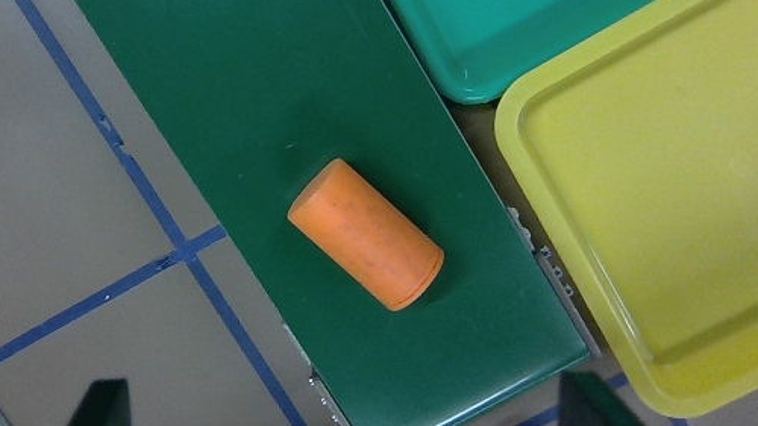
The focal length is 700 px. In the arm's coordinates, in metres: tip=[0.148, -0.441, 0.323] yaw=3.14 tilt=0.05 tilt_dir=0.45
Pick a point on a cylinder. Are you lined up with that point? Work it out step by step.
Cylinder: at (340, 213)
Going straight down, the gripper lands at: (330, 193)
Gap right in the picture ≈ 0.006 m
Gap up in the picture ≈ -0.012 m
Picture right, in the arm's axes = (cos(yaw), sin(yaw)) = (cos(3.14), sin(3.14)) = (-1.000, 0.002)
Picture up, in the arm's axes = (-sin(yaw), cos(yaw)) = (-0.002, -1.000)
Move = gap right × picture right + gap up × picture up = 0.006 × (-1.000, 0.002) + (-0.012) × (-0.002, -1.000) = (-0.006, 0.012) m
Goal = tip + move = (0.148, -0.441) + (-0.006, 0.012) = (0.142, -0.429) m
Distance to move = √((-0.006)² + 0.012²) = 0.013 m
Lined up (within 0.02 m)? 0.013 < 0.02, so yes
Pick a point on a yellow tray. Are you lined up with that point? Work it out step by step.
Yellow tray: at (634, 138)
Going straight down, the gripper lands at: (330, 193)
Gap right in the picture ≈ 0.206 m
Gap up in the picture ≈ 0.016 m
Picture right, in the arm's axes = (cos(yaw), sin(yaw)) = (cos(3.14), sin(3.14)) = (-1.000, 0.002)
Picture up, in the arm's axes = (-sin(yaw), cos(yaw)) = (-0.002, -1.000)
Move = gap right × picture right + gap up × picture up = 0.206 × (-1.000, 0.002) + 0.016 × (-0.002, -1.000) = (-0.206, -0.016) m
Goal = tip + move = (0.148, -0.441) + (-0.206, -0.016) = (-0.058, -0.457) m
Distance to move = √((-0.206)² + (-0.016)²) = 0.207 m
Lined up (within 0.02 m)? 0.207 ≥ 0.02, so no
